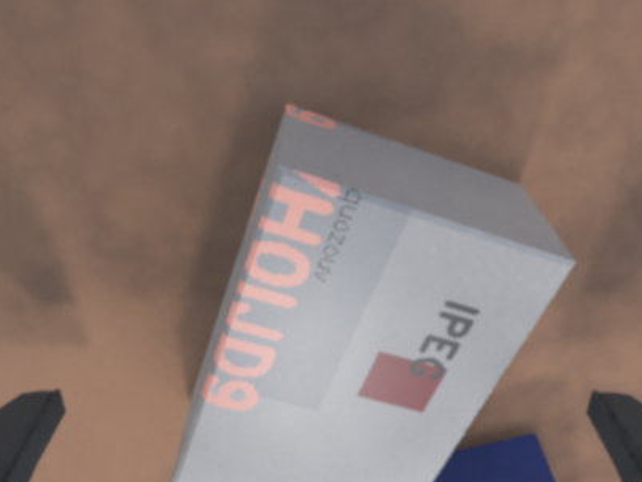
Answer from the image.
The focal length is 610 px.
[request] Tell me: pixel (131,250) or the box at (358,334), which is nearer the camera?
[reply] the box at (358,334)
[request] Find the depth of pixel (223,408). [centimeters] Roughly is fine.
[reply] 10 cm
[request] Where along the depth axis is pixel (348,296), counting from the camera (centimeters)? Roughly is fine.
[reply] 9 cm
